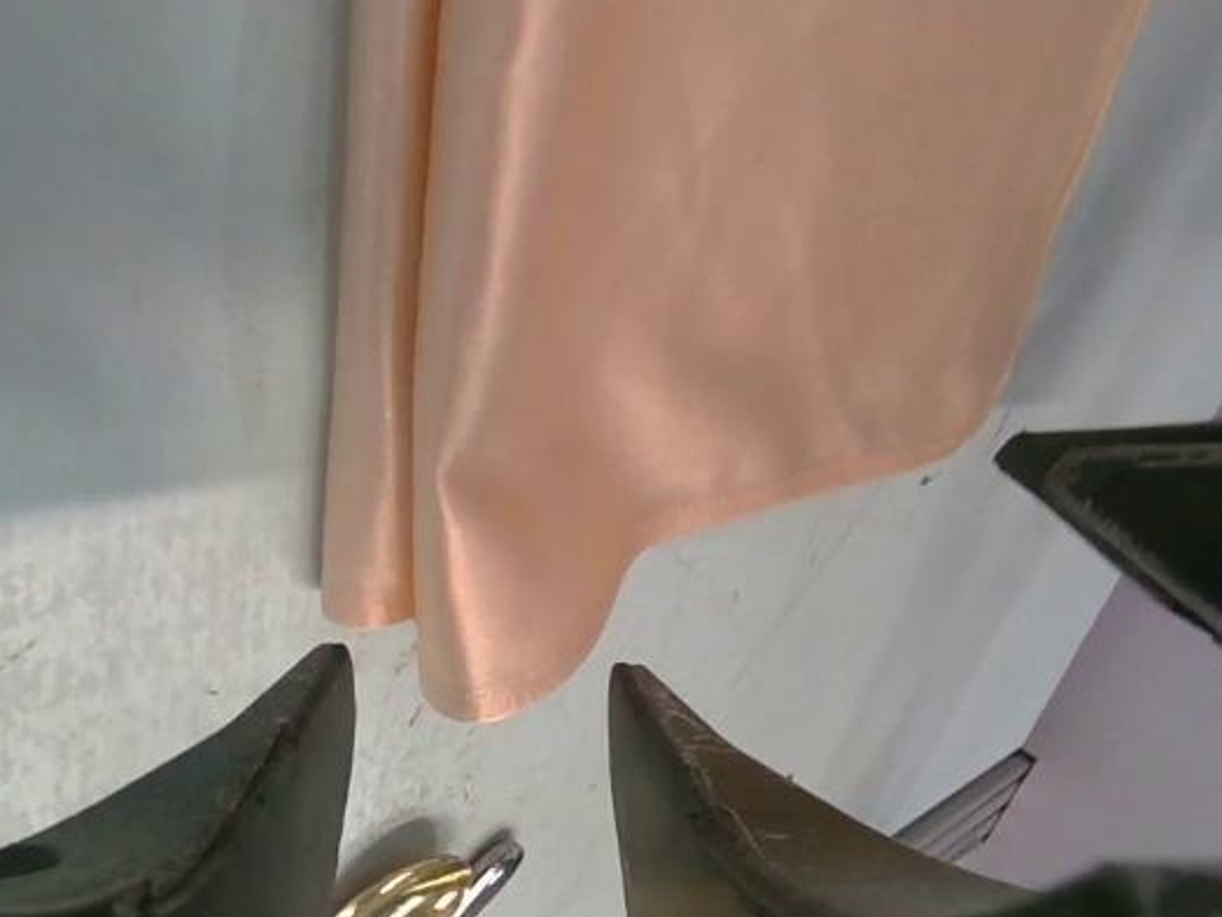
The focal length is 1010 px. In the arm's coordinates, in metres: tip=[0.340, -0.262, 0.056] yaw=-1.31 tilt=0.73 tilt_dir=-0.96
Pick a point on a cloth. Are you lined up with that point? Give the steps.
Cloth: pixel (700, 208)
Spot straight below the gripper: (315, 547)
Error right in the picture ≈ 0.094 m
Error up in the picture ≈ 0.041 m
Picture right, in the arm's axes = (cos(yaw), sin(yaw)) = (cos(-1.31), sin(-1.31)) = (0.258, -0.966)
Picture up, in the arm's axes = (-sin(yaw), cos(yaw)) = (0.966, 0.258)
Move = error right × picture right + error up × picture up = 0.094 × (0.258, -0.966) + 0.041 × (0.966, 0.258) = (0.064, -0.080) m
New position = tip + move = (0.340, -0.262) + (0.064, -0.080) = (0.404, -0.342) m
Distance to move = √(0.064² + (-0.080)²) = 0.102 m
Lined up (within 0.02 m)? 0.102 ≥ 0.02, so no
